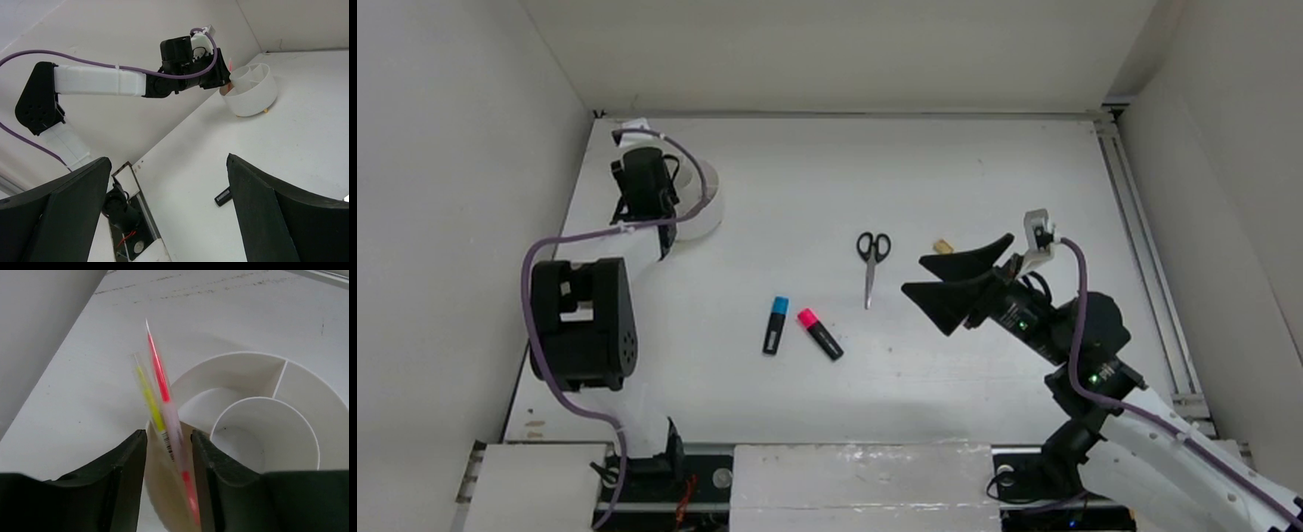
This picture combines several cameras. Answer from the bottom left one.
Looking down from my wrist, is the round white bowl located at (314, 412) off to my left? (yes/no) No.
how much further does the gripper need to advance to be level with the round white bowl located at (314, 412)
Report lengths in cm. 2.2 centimeters.
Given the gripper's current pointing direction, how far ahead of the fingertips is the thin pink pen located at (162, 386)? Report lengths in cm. That'd be 2.1 centimeters.
